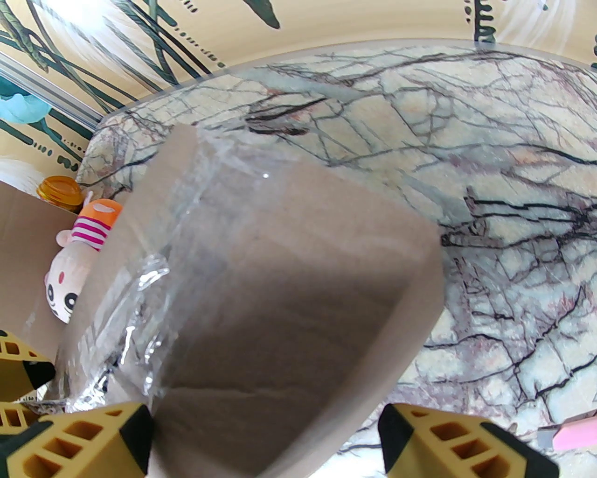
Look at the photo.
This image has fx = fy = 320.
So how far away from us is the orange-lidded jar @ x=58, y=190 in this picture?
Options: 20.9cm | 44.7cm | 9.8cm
44.7cm
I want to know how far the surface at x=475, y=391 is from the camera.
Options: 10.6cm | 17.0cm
17.0cm
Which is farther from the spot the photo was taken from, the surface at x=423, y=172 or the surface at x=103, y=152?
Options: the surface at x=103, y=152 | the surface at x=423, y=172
the surface at x=103, y=152
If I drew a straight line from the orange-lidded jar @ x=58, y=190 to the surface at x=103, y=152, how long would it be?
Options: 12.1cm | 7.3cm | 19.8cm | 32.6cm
12.1cm
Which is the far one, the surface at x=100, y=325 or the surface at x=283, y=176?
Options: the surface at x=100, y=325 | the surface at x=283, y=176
the surface at x=100, y=325
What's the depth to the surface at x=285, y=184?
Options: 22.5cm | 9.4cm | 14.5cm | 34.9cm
9.4cm
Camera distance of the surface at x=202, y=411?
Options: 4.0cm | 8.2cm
8.2cm
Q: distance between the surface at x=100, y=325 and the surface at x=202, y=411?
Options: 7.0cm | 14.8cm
7.0cm
